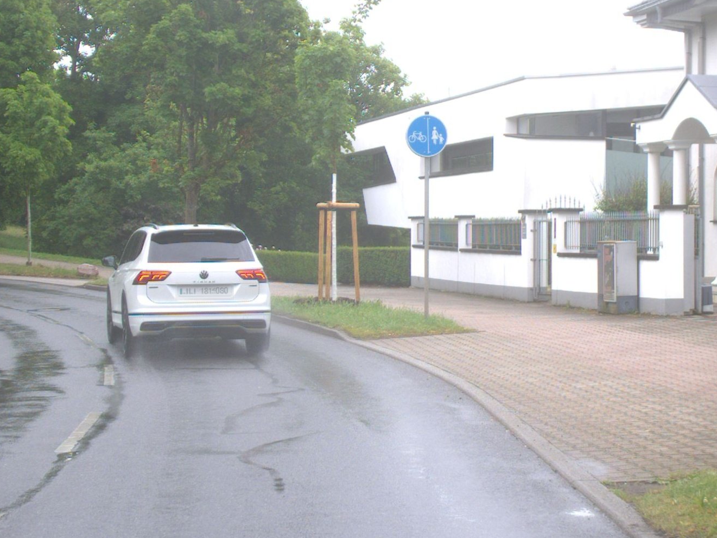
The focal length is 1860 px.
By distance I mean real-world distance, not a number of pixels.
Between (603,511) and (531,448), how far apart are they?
9.12 feet

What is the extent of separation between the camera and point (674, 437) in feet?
42.6

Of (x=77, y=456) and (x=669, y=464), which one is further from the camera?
(x=77, y=456)

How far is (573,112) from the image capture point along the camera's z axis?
59226mm

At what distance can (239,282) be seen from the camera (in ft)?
72.4

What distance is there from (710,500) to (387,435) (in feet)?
13.8

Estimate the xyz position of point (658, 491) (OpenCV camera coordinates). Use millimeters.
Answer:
(1756, 1292, 10893)

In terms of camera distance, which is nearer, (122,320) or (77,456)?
(77,456)

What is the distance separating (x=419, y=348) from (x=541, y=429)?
8.39 metres

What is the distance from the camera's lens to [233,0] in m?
40.5

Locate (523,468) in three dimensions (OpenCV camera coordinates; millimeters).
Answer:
(1062, 1274, 11984)

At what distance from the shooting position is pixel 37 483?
37.3 ft

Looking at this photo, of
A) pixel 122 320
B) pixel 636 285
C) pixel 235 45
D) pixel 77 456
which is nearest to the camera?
pixel 77 456

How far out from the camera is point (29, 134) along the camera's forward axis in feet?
185

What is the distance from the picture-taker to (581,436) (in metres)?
13.4

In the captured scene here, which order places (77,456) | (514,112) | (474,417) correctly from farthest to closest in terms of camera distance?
(514,112), (474,417), (77,456)

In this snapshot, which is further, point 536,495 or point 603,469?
point 603,469

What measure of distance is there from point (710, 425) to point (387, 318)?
12552 mm

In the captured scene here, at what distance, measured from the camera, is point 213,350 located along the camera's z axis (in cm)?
2250

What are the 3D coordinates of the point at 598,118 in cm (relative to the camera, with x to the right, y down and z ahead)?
(770, -480, 5975)

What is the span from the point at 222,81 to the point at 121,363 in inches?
767

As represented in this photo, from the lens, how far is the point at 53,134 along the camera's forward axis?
56927 millimetres

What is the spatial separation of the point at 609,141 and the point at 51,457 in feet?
149
